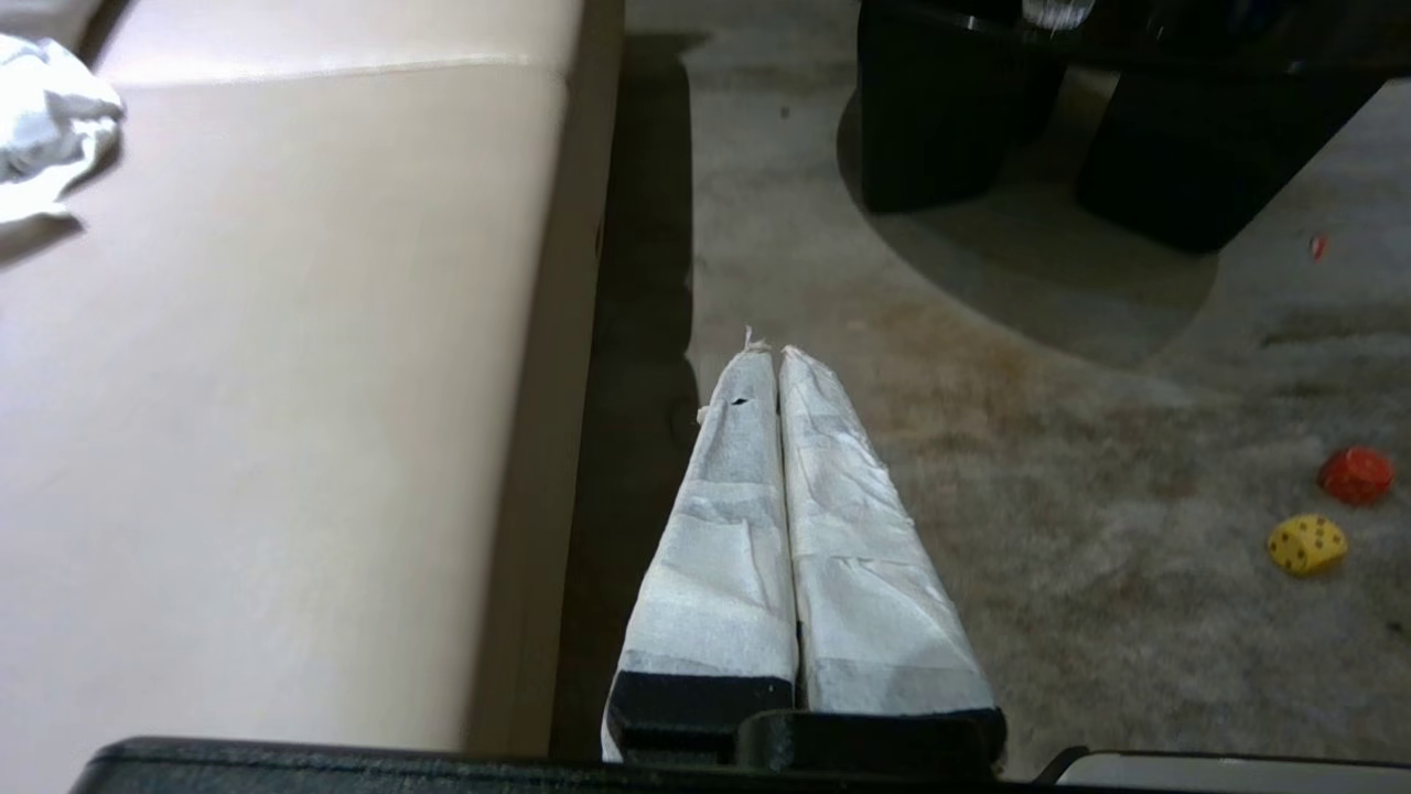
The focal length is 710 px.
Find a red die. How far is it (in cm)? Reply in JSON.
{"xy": [1354, 474], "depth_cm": 82.0}
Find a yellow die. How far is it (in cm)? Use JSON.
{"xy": [1305, 544], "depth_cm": 76.7}
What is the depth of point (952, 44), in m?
0.950
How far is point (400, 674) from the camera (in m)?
0.324
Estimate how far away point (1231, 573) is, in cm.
79.3
